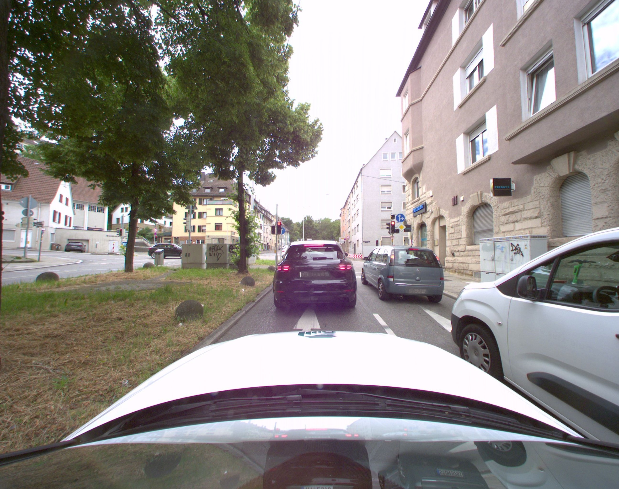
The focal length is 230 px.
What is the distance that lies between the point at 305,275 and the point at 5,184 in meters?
4.21

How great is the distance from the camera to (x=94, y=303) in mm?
4588

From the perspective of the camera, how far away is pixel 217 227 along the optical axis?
1876 inches

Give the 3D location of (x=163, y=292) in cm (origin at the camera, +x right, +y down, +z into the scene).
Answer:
(-368, 120, 567)

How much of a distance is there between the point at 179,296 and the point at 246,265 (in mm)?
4769

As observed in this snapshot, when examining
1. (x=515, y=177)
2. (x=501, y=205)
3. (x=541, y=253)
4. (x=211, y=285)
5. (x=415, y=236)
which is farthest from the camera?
(x=415, y=236)

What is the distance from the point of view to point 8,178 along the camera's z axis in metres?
2.48

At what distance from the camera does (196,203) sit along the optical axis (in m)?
10.5

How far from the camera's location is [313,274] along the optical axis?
5022 millimetres

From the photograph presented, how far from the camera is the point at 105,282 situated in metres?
8.01

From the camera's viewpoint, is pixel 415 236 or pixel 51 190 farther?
pixel 51 190

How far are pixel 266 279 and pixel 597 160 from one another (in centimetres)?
1023

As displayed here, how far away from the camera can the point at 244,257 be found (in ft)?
33.3

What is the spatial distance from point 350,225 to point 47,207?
47.8 m

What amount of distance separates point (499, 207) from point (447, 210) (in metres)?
3.54

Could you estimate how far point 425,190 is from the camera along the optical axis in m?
14.7

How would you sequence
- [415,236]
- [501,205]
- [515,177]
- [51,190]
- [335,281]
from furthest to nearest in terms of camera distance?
[51,190] > [415,236] > [501,205] > [515,177] > [335,281]

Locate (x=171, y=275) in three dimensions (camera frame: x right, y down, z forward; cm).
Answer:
(-576, 131, 940)

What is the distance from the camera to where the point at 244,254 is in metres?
10.1

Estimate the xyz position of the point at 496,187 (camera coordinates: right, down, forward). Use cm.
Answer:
(636, -190, 808)

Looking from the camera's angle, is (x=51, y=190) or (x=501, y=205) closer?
(x=501, y=205)

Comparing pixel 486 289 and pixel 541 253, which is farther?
pixel 486 289

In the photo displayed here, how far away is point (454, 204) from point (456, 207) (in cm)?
26
